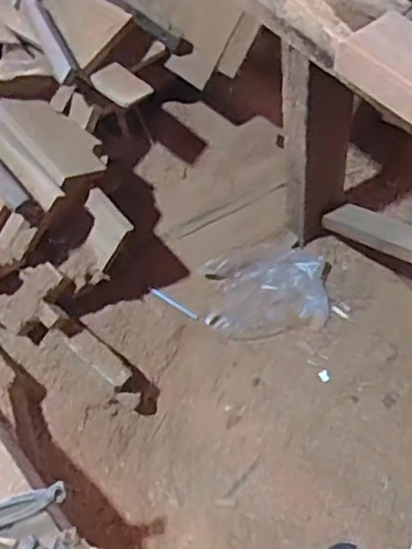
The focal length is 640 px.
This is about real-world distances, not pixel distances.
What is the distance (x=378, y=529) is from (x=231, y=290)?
57.6 centimetres

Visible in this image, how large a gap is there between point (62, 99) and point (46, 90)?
34 mm

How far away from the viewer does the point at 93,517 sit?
1.244m

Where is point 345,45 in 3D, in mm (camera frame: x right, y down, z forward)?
(174, -284, 783)

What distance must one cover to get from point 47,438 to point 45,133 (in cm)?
58.1

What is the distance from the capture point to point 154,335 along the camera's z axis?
136.9 centimetres

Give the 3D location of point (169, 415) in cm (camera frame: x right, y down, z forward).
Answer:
(-7.4, 29.7, 133.5)

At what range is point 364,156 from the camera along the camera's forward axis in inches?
55.76

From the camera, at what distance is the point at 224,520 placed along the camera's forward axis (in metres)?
1.250

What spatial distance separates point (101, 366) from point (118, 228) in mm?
272

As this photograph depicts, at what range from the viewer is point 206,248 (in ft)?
4.605

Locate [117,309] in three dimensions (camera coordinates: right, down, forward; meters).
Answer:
(-0.179, 0.074, 1.333)

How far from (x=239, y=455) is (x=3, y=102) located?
2.648 feet

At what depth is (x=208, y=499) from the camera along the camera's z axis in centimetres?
127.5

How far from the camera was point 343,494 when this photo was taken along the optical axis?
4.075 feet

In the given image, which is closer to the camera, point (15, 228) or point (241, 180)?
point (15, 228)

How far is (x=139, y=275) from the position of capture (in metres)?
1.384

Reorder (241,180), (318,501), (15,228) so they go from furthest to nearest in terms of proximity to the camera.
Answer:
(241,180), (318,501), (15,228)

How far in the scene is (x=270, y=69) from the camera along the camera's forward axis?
1312mm

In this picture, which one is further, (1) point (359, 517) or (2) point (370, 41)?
(1) point (359, 517)

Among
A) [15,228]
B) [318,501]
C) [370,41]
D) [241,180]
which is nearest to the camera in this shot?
[370,41]

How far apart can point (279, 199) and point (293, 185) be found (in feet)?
0.157
